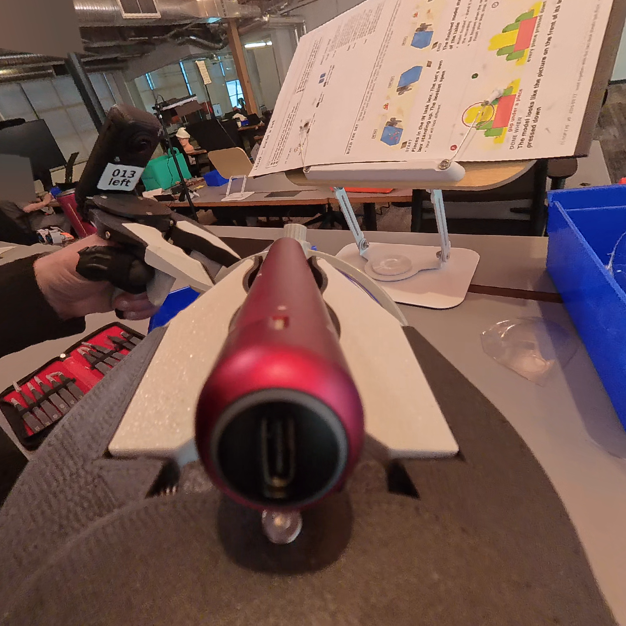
I'm trying to figure out if the printed sheet at 447,68 or the white document stand at 404,269 is closer to the camera. Which?

The printed sheet

Determine whether the spot at 186,364 is positioned at a distance of less than 5 centimetres from the camera. Return a boolean.

False

Guess how far the spot at 484,144 is from the lens. Give it in centimetres.

34.6 centimetres

Calculate the distance from the white document stand at 404,269 to the spot at 323,53. Give it in centimetres.

37.2 centimetres

